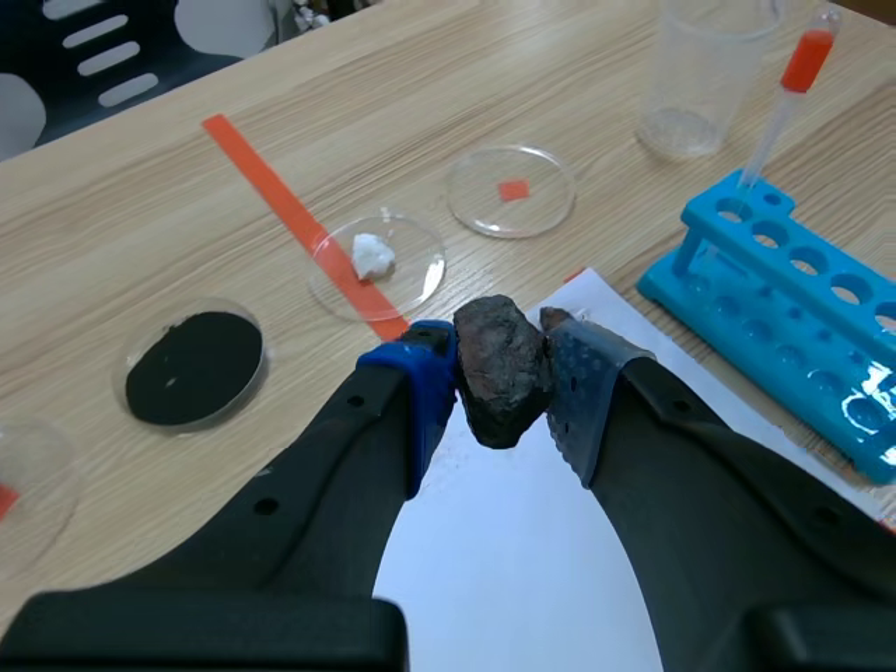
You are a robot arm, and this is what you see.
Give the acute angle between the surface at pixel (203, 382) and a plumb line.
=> 86 degrees
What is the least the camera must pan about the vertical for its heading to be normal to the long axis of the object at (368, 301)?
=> 53 degrees
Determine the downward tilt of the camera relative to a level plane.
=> 56 degrees
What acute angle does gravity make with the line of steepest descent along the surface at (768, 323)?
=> 78 degrees
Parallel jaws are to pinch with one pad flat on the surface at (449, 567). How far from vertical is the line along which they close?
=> 1 degree
